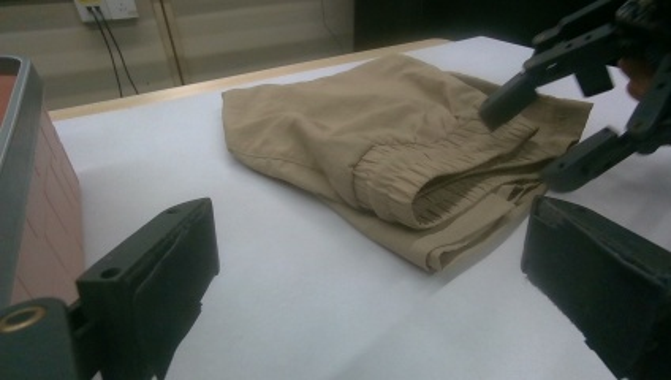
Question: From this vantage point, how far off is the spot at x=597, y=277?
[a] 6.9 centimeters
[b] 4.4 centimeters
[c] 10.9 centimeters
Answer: a

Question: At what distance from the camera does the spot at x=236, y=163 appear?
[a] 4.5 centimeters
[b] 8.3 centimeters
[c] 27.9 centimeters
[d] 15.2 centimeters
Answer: c

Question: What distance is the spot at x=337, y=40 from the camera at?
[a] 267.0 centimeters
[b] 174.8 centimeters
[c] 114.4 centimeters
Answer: b

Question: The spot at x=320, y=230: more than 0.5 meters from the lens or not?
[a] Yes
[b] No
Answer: b

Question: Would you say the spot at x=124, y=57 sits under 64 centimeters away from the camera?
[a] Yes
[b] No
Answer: b

